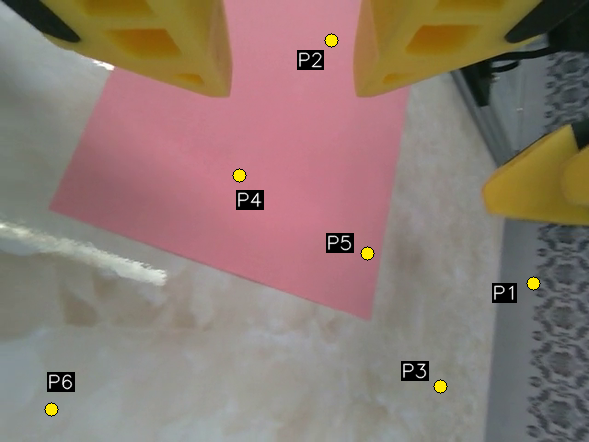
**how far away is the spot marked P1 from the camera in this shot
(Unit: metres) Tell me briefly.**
0.500 m from the camera.

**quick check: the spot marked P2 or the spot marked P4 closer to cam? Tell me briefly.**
I'd say the spot marked P4.

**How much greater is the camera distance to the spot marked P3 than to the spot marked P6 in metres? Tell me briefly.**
Something like 0.223 m.

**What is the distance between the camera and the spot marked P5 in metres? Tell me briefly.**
0.233 m from the camera.

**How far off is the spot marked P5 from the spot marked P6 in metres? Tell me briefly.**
Close to 0.178 m.

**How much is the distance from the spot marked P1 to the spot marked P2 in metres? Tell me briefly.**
Roughly 0.471 m in a straight line.

